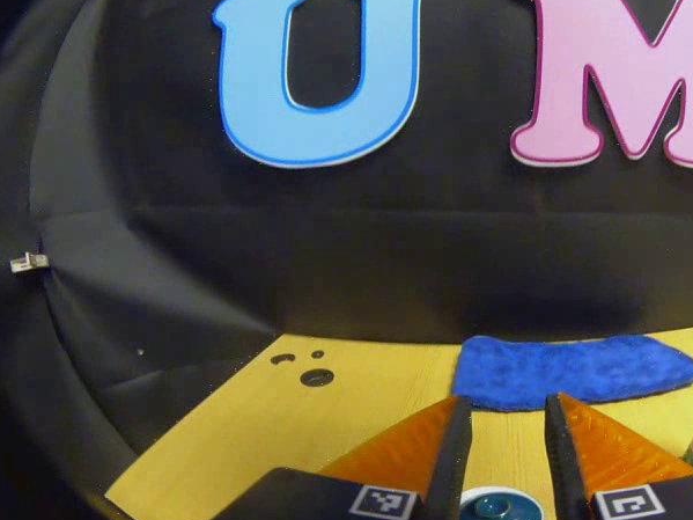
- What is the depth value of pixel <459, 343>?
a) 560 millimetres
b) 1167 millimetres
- a
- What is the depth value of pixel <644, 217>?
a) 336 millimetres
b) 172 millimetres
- a
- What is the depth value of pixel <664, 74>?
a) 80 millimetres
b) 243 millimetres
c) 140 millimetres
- b
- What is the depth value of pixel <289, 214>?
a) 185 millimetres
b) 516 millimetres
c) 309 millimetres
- b
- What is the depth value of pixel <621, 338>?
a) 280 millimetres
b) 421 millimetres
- b
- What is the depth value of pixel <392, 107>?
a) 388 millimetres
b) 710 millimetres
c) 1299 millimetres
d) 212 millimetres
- a
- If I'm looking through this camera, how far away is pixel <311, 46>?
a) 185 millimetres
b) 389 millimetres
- b
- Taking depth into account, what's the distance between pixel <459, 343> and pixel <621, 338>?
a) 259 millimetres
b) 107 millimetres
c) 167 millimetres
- a
